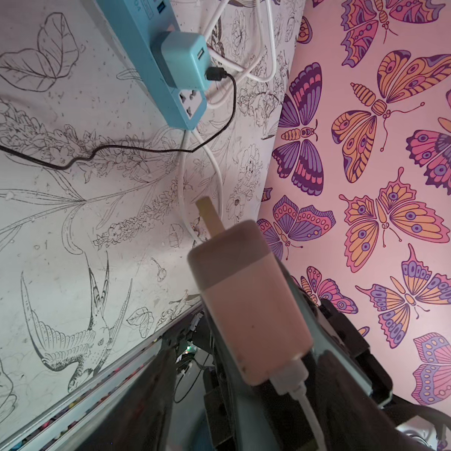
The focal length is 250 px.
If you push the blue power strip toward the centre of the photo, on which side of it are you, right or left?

Left.

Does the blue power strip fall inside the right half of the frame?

No.

